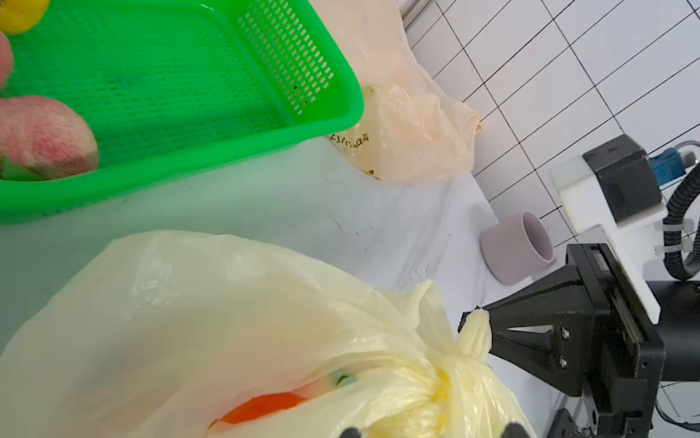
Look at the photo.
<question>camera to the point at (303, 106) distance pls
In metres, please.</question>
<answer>About 0.522 m.</answer>
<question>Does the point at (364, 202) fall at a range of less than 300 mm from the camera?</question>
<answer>no</answer>
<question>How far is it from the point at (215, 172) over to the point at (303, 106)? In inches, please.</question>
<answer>About 5.6 in, straight-line.</answer>
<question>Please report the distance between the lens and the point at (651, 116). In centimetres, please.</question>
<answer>Looks like 59.8 cm.</answer>
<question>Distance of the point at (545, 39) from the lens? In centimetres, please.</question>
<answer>68.8 cm.</answer>
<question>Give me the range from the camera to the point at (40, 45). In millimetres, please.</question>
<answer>It's 390 mm away.</answer>
